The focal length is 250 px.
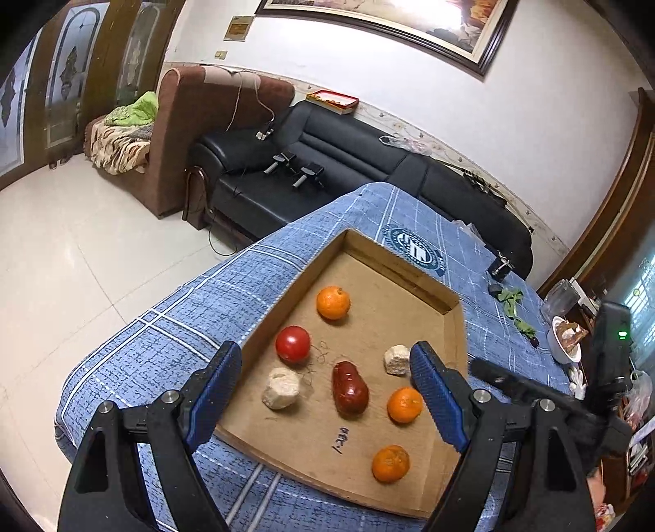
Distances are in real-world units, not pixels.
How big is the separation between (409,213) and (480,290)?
275 mm

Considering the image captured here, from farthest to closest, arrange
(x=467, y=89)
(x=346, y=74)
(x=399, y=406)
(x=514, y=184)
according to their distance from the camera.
1. (x=346, y=74)
2. (x=514, y=184)
3. (x=467, y=89)
4. (x=399, y=406)

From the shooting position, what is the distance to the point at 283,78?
1.50 metres

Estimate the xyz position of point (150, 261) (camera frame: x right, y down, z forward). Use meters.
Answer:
(-0.926, -0.074, 1.088)

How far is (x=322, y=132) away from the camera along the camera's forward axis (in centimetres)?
137.7

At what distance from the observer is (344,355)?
23.5 cm

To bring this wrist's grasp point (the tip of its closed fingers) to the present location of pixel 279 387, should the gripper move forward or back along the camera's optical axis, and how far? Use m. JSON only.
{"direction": "forward", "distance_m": 0.027}

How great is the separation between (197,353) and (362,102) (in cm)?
178.6

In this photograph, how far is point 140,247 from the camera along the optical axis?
1.11 m

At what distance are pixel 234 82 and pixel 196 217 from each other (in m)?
0.84

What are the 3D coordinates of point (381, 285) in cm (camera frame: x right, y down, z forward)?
(7.7, 1.4, 34.6)

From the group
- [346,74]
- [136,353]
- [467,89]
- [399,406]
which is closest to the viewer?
[136,353]

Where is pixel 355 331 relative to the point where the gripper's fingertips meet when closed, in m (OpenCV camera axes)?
(0.031, 0.025, 0.133)

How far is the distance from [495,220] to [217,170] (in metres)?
1.58

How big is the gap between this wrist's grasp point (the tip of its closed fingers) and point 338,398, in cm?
7.9

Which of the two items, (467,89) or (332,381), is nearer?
(332,381)

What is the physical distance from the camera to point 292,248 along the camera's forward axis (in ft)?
1.04

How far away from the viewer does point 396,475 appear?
0.461 feet

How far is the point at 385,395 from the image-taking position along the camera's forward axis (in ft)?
0.71

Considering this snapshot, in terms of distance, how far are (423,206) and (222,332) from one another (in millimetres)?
689

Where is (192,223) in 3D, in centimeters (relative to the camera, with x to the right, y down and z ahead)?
(-83.0, -32.4, 138.6)

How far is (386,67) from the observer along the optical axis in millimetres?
1215

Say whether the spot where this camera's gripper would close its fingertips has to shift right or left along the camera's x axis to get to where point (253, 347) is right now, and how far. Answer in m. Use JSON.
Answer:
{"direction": "left", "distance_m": 0.056}

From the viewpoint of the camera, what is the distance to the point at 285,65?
1.44 meters

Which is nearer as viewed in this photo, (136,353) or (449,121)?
(136,353)

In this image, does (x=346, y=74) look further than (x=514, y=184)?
Yes

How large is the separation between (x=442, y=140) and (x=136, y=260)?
6.374 ft
